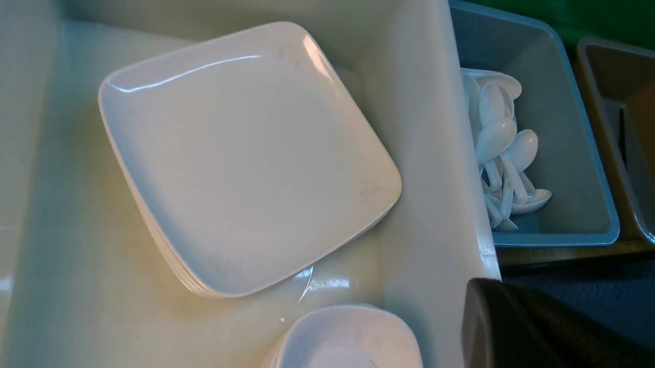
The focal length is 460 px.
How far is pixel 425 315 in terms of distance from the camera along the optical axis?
0.414 m

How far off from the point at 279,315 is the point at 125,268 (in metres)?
0.144

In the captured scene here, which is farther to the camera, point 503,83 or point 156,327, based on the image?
point 503,83

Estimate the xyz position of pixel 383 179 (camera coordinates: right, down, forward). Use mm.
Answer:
(54, -11, 465)

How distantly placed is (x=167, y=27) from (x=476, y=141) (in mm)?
373

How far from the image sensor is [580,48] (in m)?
0.620

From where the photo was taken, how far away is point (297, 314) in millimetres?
445

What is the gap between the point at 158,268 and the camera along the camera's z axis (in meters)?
0.415

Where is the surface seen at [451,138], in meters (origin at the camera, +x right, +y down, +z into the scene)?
(0.104, -0.044, 0.397)

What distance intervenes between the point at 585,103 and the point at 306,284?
0.442 metres

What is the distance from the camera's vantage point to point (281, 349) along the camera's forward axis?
1.126 ft

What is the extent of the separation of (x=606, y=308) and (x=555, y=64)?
1.035 feet

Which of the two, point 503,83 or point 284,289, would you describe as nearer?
point 284,289

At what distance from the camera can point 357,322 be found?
1.250ft

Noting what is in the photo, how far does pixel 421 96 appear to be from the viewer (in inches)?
17.57

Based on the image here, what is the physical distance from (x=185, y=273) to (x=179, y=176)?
8.5cm

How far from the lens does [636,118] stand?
748mm

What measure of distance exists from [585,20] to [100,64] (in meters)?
0.576

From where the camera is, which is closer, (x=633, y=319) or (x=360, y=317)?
(x=360, y=317)

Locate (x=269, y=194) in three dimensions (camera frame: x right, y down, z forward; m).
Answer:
(-0.056, 0.005, 0.432)

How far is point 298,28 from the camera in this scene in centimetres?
48.3
